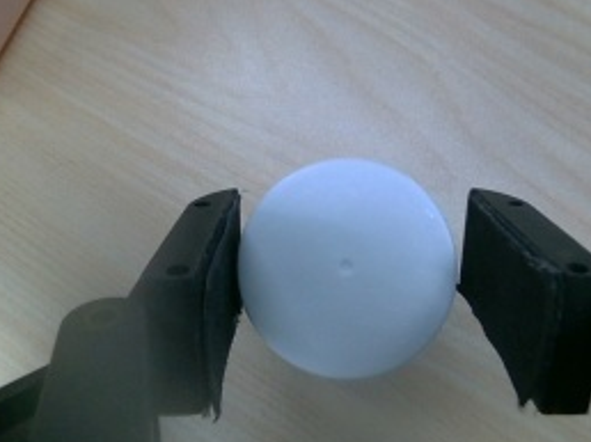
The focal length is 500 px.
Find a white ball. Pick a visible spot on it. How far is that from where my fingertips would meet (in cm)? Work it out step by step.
Where the fingertips would meet: pixel (347, 225), depth ~ 11.2 cm
White ball: pixel (347, 264), depth ~ 8.5 cm
Ahead = object depth - fingertip depth = 8.5 - 11.2 = -2.7 cm
Right of the fingertips ~ -0.2 cm
Down from the fingertips ~ 0.5 cm
Distance = sqrt(ahead**2 + right**2 + down**2) = sqrt((-2.7)**2 + (-0.2)**2 + 0.5**2) = 2.8 cm
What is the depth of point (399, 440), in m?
0.14
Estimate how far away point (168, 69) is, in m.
0.15
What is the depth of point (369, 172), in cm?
8.8
